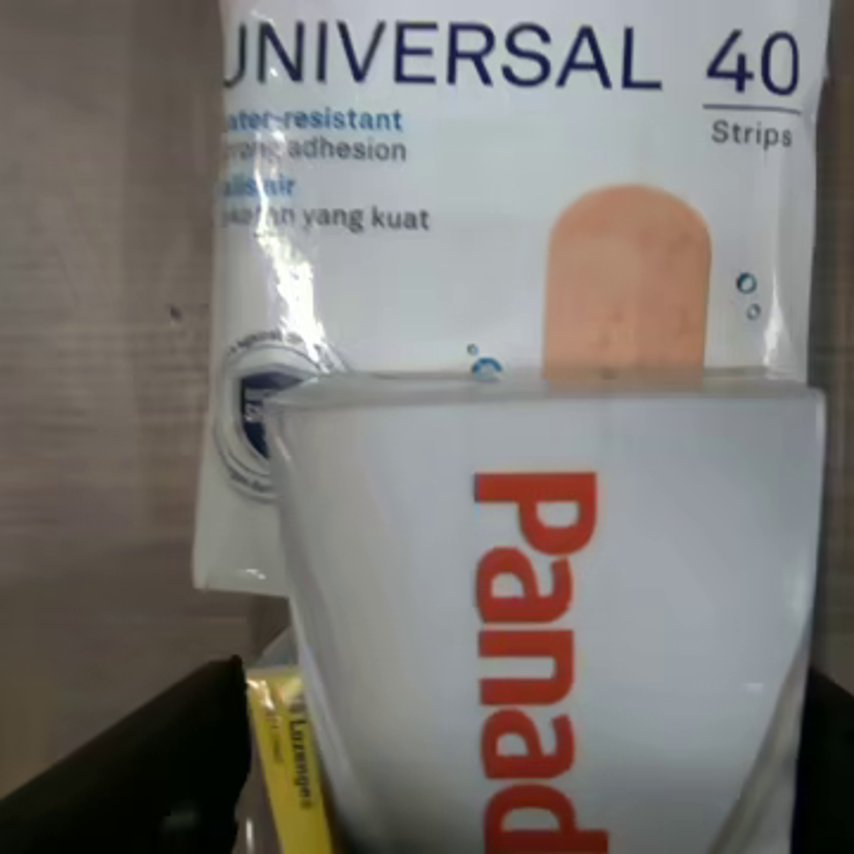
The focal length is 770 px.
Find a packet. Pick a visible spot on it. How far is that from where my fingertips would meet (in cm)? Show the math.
Where the fingertips would meet: at (507, 702), depth ~ 9.5 cm
Packet: at (515, 190), depth ~ 8.7 cm
Forward = object depth - fingertip depth = 8.7 - 9.5 = -0.8 cm
Right of the fingertips ~ 0.1 cm
Down from the fingertips ~ -6.1 cm
Total distance = sqrt(forward**2 + right**2 + down**2) = sqrt((-0.8)**2 + 0.1**2 + (-6.1)**2) = 6.2 cm
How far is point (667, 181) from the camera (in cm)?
8.6
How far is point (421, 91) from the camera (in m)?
0.086
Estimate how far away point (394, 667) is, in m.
0.074
